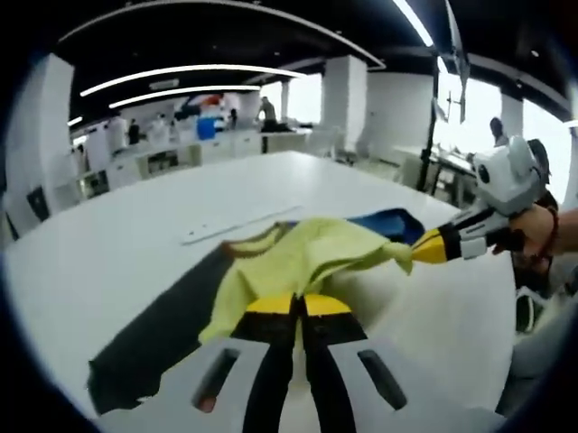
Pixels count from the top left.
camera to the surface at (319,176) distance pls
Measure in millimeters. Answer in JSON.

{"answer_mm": 700}

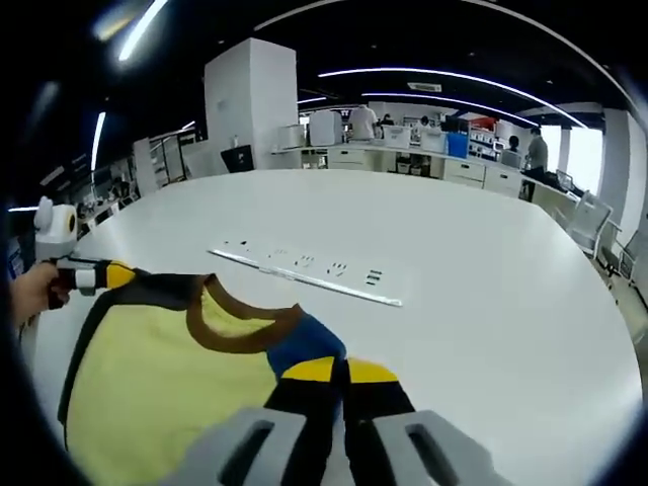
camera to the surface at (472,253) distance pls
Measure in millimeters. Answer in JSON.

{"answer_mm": 262}

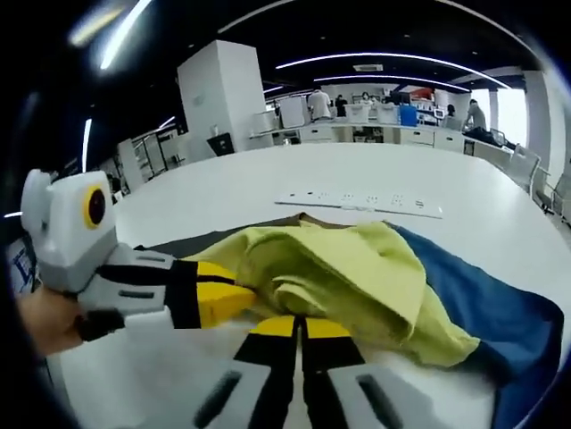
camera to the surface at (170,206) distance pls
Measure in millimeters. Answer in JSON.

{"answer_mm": 469}

